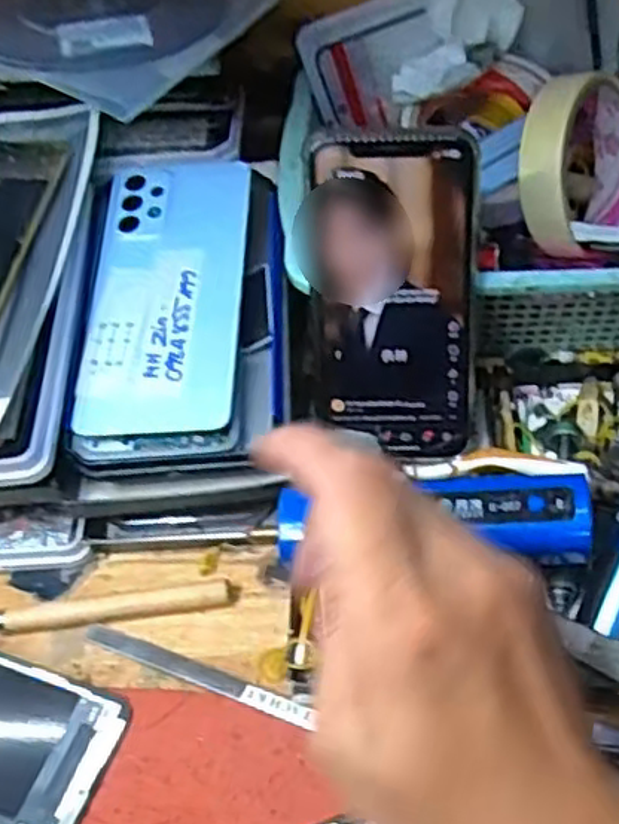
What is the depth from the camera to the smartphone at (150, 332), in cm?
40.8
